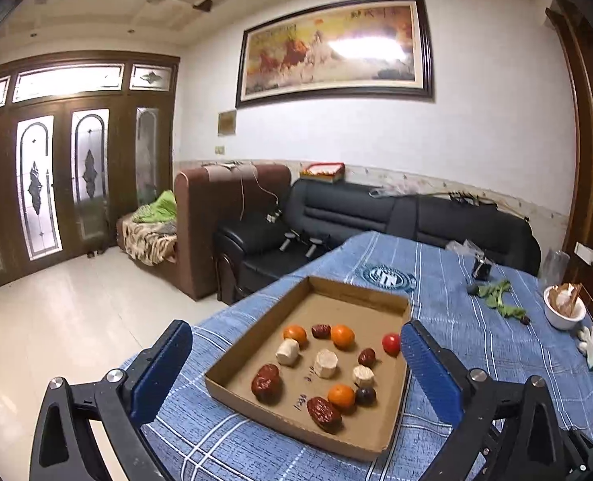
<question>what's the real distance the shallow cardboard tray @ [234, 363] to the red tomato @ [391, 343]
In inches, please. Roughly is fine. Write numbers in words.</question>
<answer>nine inches</answer>
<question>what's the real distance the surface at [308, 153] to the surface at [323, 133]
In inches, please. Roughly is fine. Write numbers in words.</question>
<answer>nine inches</answer>
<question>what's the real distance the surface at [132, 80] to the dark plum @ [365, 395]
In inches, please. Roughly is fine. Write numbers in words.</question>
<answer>one hundred forty-nine inches</answer>
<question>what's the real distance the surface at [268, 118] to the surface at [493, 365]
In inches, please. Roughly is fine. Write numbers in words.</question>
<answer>ninety-four inches</answer>
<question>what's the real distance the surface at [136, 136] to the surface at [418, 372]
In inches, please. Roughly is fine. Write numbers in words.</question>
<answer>one hundred forty-two inches</answer>
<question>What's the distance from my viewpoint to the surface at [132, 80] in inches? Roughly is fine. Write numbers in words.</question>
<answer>eighty-seven inches</answer>
